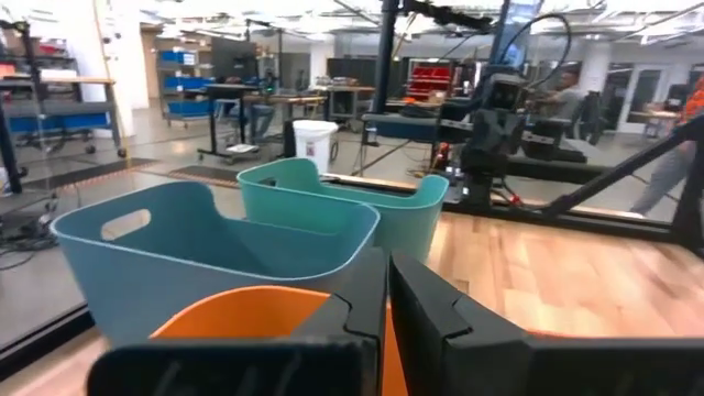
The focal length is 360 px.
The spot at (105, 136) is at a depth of 4.4 m.
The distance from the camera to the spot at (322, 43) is 5.2 m.
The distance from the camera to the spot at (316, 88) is 5.2 m.
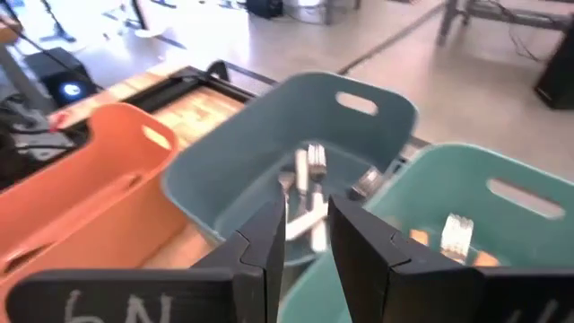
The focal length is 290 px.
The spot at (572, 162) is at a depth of 1.5 m.
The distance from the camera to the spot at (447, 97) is 2.0 m.
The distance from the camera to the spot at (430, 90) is 2.1 m.
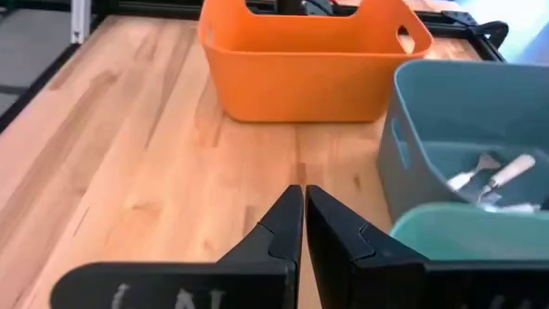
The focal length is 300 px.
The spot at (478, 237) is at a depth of 0.2 m.
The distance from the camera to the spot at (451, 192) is 0.2 m.
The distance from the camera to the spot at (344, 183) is 0.4 m.
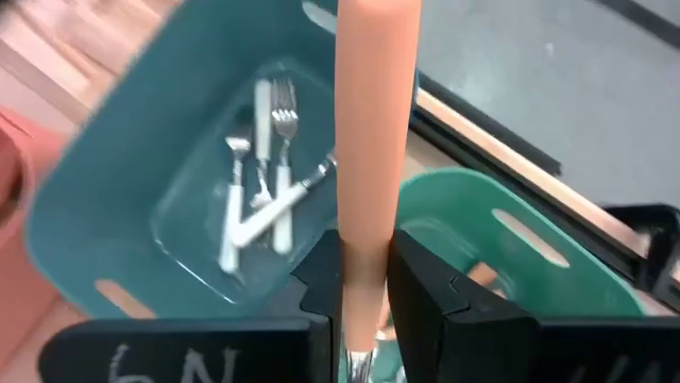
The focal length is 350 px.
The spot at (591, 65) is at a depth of 1.2 m.
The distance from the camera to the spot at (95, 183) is 0.3 m.
